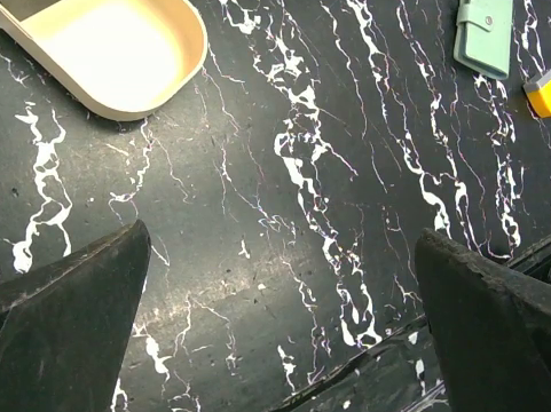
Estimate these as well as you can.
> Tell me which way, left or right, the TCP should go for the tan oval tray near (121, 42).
Left.
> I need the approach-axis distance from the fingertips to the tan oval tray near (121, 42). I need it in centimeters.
About 21.3 cm.
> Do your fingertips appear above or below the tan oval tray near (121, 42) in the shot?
Below.
